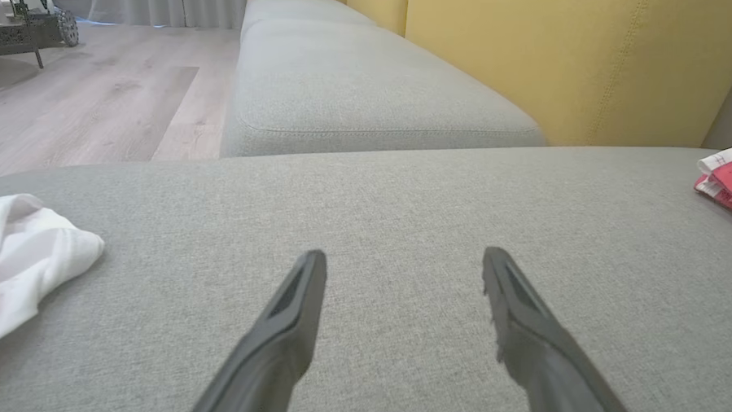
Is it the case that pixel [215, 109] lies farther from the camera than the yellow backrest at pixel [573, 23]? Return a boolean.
true
